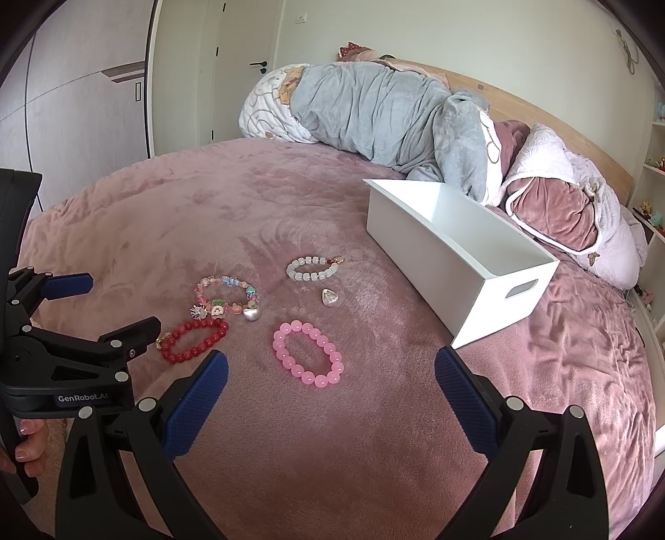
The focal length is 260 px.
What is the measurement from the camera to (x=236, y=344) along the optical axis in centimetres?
24.8

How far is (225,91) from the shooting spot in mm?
1788

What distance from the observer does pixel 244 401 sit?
7.77 inches

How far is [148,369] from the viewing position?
20.7 centimetres

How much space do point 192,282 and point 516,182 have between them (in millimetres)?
899

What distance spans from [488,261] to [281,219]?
380mm

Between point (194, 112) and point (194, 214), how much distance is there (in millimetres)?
2367

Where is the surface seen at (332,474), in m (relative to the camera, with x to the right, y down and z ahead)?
(0.000, 0.155, 0.156)

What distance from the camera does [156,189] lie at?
49.3cm

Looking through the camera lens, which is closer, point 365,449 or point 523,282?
point 365,449

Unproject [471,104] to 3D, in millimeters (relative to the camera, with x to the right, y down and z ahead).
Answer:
(444, -546, 586)

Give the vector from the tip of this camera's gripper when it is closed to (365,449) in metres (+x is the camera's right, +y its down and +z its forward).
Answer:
(0.027, 0.106, 0.046)

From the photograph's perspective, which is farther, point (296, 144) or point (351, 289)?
point (296, 144)

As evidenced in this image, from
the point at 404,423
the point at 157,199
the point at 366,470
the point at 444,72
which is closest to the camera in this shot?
the point at 366,470

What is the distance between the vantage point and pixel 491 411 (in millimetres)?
59

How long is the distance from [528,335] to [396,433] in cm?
27.9

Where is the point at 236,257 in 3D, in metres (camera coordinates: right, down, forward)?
(-0.143, -0.028, 0.363)

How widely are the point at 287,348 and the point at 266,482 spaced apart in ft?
0.444

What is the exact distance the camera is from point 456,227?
43.5cm

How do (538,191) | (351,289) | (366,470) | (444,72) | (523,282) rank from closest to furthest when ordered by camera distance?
(366,470) < (523,282) < (351,289) < (538,191) < (444,72)

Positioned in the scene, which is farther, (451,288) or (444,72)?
(444,72)

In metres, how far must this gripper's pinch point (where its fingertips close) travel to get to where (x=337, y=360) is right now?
0.120

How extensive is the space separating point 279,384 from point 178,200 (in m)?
0.473

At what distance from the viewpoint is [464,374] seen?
0.081 m

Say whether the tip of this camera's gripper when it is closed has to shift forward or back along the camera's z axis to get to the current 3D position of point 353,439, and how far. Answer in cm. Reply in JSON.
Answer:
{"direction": "forward", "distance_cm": 5.3}

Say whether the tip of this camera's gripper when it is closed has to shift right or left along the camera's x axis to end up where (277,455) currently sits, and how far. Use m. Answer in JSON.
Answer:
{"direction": "left", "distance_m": 0.045}

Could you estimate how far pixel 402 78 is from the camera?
722 millimetres
